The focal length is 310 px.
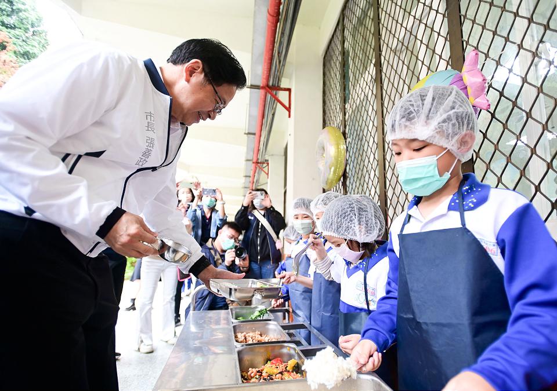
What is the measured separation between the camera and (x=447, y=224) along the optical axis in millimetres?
923

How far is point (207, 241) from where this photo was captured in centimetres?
436

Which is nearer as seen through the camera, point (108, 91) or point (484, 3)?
point (108, 91)

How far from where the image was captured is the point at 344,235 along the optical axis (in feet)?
5.58

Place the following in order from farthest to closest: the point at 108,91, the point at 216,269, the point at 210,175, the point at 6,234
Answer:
1. the point at 210,175
2. the point at 216,269
3. the point at 108,91
4. the point at 6,234

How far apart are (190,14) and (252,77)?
128 centimetres

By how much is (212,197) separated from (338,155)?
2.18 m

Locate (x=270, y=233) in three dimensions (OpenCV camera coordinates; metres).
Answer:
(-0.10, 0.46, 3.85)

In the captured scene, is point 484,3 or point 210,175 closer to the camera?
point 484,3

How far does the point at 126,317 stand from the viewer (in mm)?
4938

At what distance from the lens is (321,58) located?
4.87 m

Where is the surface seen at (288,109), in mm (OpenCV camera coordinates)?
(151, -1355, 4957)

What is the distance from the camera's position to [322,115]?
15.6 feet

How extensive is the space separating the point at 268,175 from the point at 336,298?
7.09 meters

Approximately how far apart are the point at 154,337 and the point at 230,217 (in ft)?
55.7

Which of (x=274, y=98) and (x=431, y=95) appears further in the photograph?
(x=274, y=98)

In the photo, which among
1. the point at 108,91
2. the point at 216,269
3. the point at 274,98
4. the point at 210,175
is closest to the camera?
the point at 108,91

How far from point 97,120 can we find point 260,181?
10.8m

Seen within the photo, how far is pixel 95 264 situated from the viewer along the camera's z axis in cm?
92

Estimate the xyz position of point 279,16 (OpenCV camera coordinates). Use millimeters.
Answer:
(15, -1821, 3191)

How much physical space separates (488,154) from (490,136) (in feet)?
0.32

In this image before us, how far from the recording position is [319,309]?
2086 millimetres

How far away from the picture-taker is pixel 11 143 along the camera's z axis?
0.71 metres
